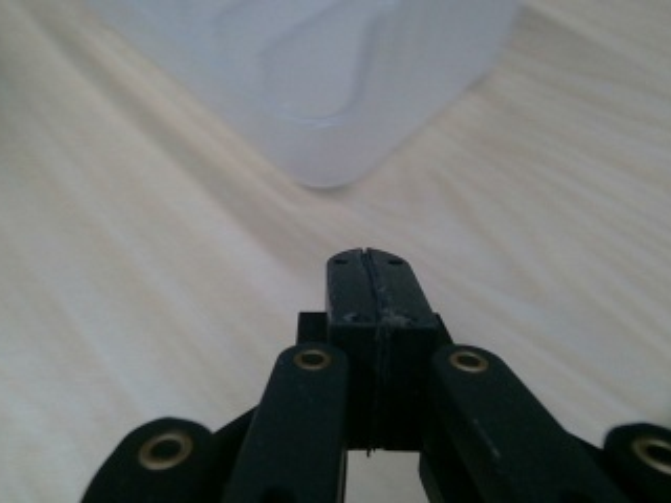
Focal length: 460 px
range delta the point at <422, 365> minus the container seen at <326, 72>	-15.8 centimetres
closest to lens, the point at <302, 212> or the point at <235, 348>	the point at <235, 348>
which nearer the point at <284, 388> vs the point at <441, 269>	the point at <284, 388>
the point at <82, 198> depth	20.1 centimetres
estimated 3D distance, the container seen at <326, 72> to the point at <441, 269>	12.1 centimetres
